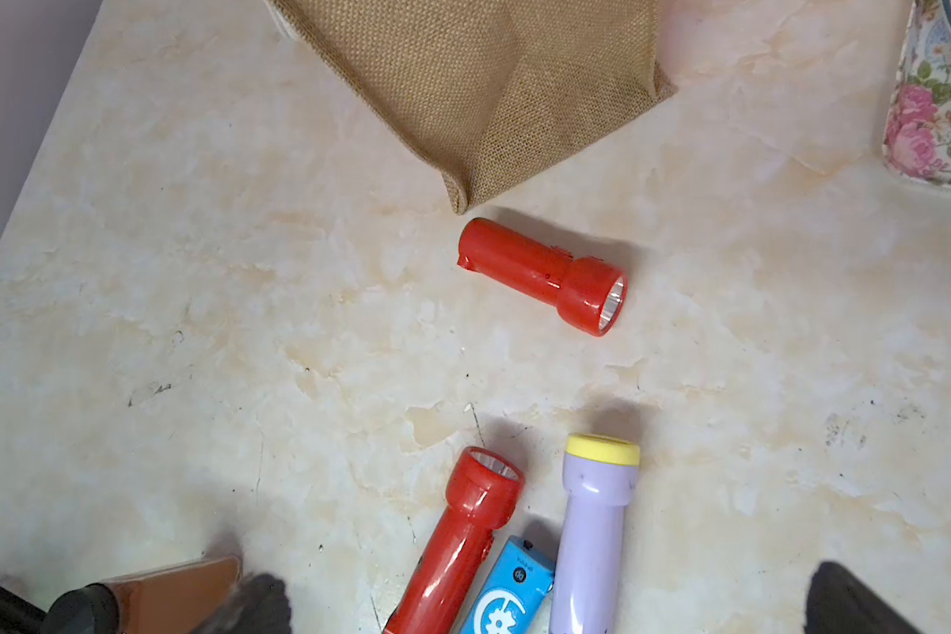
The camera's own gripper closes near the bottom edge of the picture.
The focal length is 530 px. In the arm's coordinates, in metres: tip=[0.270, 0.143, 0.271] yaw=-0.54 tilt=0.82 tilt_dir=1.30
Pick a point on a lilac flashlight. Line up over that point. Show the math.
Lilac flashlight: pixel (600, 469)
Going straight down, the gripper lands at: (661, 523)
Offset right in the picture ≈ -0.030 m
Offset up in the picture ≈ 0.029 m
Picture right, in the arm's axes = (cos(yaw), sin(yaw)) = (cos(-0.54), sin(-0.54)) = (0.858, -0.514)
Picture up, in the arm's axes = (-sin(yaw), cos(yaw)) = (0.514, 0.858)
Move = offset right × picture right + offset up × picture up = -0.030 × (0.858, -0.514) + 0.029 × (0.514, 0.858) = (-0.011, 0.040) m
Target = tip + move = (0.270, 0.143) + (-0.011, 0.040) = (0.259, 0.183) m
Distance to move = √((-0.011)² + 0.040²) = 0.041 m
Already lined up (within 0.02 m)? 0.041 ≥ 0.02, so no
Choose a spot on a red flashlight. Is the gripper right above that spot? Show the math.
Red flashlight: pixel (484, 486)
Going straight down, the gripper lands at: (661, 523)
Offset right in the picture ≈ -0.102 m
Offset up in the picture ≈ 0.019 m
Picture right, in the arm's axes = (cos(yaw), sin(yaw)) = (cos(-0.54), sin(-0.54)) = (0.858, -0.514)
Picture up, in the arm's axes = (-sin(yaw), cos(yaw)) = (0.514, 0.858)
Move = offset right × picture right + offset up × picture up = -0.102 × (0.858, -0.514) + 0.019 × (0.514, 0.858) = (-0.078, 0.069) m
Target = tip + move = (0.270, 0.143) + (-0.078, 0.069) = (0.192, 0.212) m
Distance to move = √((-0.078)² + 0.069²) = 0.104 m
Lined up (within 0.02 m)? 0.104 ≥ 0.02, so no
